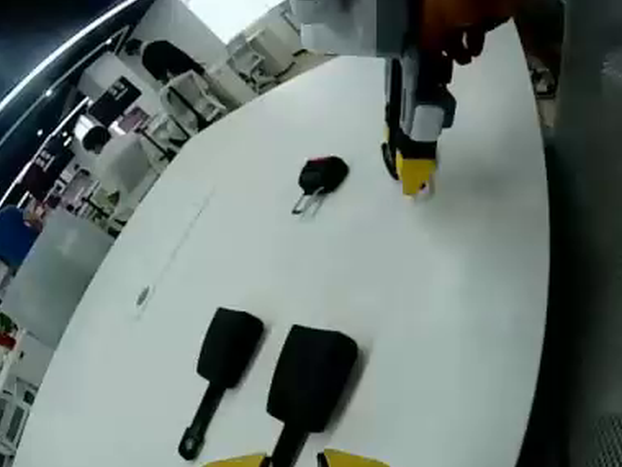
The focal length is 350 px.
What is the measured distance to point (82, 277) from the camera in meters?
1.03

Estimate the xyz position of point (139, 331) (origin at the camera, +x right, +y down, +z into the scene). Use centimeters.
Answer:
(-27.8, 15.3, 49.6)

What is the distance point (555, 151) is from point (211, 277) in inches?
16.99

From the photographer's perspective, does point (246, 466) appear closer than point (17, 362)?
Yes

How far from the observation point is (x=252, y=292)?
37.1 cm

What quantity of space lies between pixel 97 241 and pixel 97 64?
6.03 metres

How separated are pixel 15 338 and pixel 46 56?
12.309 feet

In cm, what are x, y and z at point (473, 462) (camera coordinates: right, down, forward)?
(9.4, 12.2, 14.6)

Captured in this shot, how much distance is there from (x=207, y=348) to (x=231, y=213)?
27.2cm

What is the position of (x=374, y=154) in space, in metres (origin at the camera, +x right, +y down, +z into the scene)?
(0.076, -0.095, 0.406)

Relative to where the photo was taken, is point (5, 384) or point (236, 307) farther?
point (5, 384)

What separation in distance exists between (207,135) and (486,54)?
3.050 feet

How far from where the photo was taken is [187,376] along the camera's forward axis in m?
0.35

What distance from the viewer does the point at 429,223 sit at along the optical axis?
284 millimetres

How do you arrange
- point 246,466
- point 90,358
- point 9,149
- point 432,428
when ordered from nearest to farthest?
1. point 246,466
2. point 432,428
3. point 90,358
4. point 9,149

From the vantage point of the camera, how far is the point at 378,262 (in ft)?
0.95

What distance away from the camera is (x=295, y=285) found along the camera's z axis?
336 mm

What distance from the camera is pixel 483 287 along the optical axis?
217 mm

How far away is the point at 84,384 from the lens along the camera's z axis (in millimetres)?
532

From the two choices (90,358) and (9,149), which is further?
(9,149)

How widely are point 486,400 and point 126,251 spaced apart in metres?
0.92

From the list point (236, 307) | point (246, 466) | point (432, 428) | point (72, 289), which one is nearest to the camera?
point (246, 466)

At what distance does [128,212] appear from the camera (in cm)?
239.5
